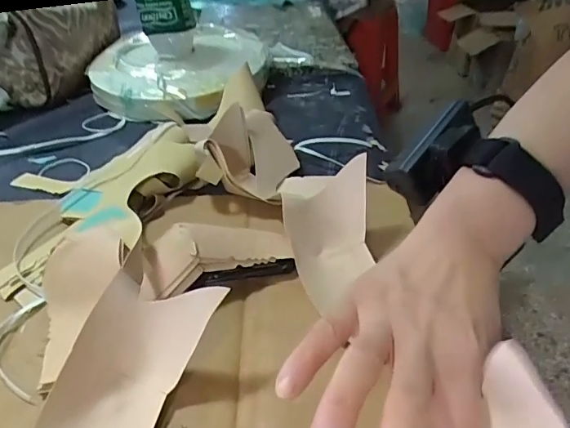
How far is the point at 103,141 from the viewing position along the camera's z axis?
546mm

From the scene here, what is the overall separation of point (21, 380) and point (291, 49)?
0.578 meters

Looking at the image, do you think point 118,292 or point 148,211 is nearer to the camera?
point 118,292

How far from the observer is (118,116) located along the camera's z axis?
599 millimetres

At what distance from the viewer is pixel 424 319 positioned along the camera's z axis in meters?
0.219

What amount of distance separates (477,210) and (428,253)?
1.56 inches

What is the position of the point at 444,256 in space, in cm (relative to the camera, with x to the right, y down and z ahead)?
(8.5, 2.2, 25.3)

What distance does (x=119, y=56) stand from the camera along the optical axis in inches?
25.57

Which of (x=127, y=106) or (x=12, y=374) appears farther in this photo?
(x=127, y=106)

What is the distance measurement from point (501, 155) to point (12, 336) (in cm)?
33.7

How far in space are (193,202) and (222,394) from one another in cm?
20.1

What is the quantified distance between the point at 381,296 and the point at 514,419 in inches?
3.05

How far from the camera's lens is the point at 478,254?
0.255 meters

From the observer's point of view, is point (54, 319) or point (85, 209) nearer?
point (54, 319)

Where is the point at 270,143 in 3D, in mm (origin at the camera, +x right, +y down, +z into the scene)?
(-15, -72, 482)

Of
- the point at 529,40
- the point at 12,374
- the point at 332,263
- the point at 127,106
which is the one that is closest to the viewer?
the point at 12,374

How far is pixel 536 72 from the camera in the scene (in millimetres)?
2045

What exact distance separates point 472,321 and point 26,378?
0.878ft

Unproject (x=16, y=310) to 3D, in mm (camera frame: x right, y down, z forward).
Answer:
(-193, 70, 340)

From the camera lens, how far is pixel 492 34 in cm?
224.6

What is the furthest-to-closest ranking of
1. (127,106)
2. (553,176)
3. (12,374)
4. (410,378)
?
1. (127,106)
2. (12,374)
3. (553,176)
4. (410,378)

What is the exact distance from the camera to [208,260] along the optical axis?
13.38 inches

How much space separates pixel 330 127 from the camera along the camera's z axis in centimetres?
58.1
